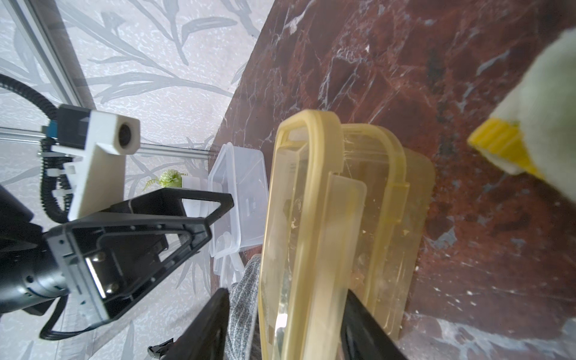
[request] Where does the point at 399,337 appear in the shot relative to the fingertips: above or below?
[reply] below
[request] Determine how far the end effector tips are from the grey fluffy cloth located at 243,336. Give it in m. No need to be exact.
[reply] about 0.22 meters
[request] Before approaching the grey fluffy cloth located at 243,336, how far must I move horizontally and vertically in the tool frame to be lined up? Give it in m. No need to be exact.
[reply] 0.05 meters to the left, 0.20 meters down
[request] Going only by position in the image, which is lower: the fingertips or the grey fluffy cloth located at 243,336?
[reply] the grey fluffy cloth located at 243,336
